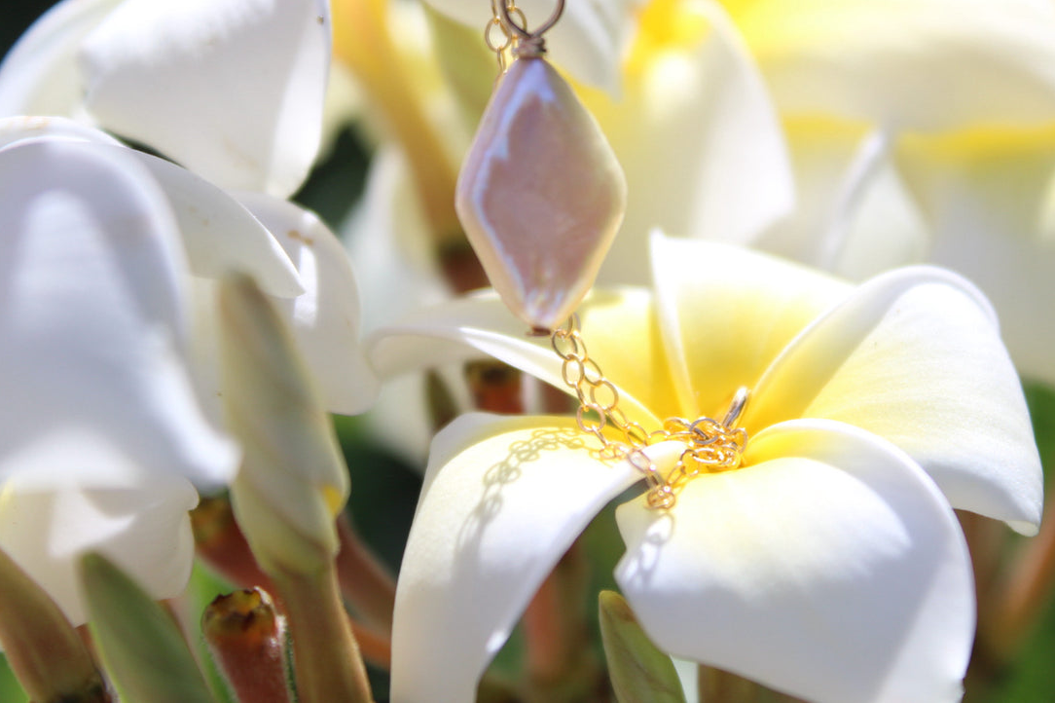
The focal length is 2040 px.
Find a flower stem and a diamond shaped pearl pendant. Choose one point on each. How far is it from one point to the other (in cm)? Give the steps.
Flower stem: at (1049, 539), depth ≈ 19.8 cm
Diamond shaped pearl pendant: at (539, 194), depth ≈ 15.5 cm
Offset across the image ≈ 5.8 cm
Depth offset = 19.8 - 15.5 = 4.3 cm
Distance = sqrt(offset across the image^2 + depth offset^2) = sqrt(5.8^2 + 4.3^2) = 7.2 cm
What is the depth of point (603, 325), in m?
0.16
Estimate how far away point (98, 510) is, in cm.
14.9
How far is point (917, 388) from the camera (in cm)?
15.0
